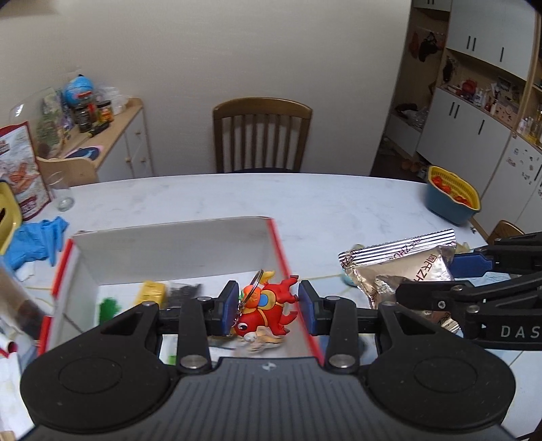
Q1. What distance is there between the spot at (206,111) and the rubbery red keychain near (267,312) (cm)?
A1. 113 cm.

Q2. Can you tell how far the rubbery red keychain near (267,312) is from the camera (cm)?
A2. 14 cm.

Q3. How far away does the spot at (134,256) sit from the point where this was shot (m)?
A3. 0.32 m.

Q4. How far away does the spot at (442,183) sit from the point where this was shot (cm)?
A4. 60 cm.

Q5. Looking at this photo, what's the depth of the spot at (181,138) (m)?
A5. 1.13 m.

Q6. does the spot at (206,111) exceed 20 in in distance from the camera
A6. Yes.

